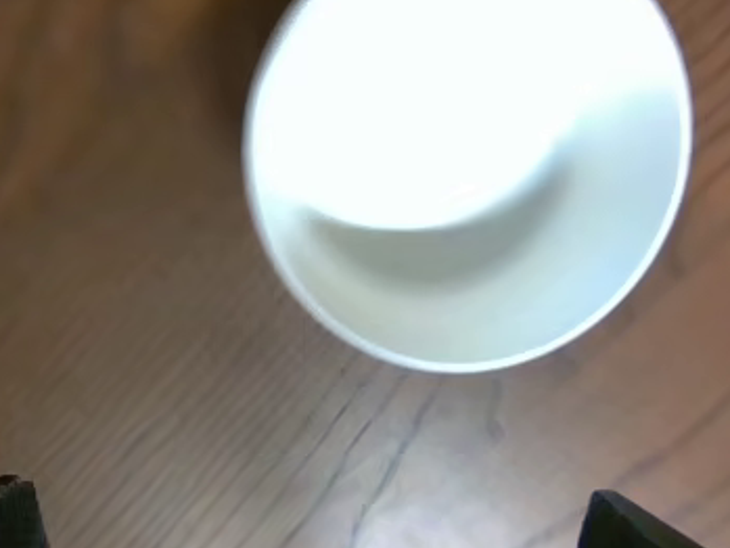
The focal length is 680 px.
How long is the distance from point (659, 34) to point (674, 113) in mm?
22

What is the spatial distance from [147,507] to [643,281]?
0.622ft

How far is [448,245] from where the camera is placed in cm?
22.3

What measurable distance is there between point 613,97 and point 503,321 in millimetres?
73

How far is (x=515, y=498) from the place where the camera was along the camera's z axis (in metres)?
0.253

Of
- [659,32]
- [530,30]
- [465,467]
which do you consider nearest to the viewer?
[659,32]

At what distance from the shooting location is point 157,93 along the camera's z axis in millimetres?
204

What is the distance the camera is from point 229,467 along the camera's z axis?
0.762ft

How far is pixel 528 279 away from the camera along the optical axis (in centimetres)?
21.1

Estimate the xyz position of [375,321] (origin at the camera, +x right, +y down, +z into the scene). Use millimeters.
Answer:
(2, 14, 194)

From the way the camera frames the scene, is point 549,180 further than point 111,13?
Yes

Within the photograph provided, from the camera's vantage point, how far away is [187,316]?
219 millimetres

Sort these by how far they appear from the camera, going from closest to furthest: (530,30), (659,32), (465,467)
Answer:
(659,32), (530,30), (465,467)

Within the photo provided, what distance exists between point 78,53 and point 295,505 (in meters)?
0.166

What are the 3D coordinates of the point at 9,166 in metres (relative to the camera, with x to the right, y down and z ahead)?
(-0.110, -0.033, 0.201)

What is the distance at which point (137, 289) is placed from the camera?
0.215 m

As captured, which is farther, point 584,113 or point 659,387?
point 659,387

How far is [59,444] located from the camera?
22.0 centimetres

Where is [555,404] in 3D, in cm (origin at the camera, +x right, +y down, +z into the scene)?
(6.7, 4.7, 24.8)

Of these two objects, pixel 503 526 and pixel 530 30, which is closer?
pixel 530 30

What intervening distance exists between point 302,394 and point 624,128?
0.130 m

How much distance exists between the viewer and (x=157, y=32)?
20.1 cm

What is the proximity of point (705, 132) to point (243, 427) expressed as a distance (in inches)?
7.24
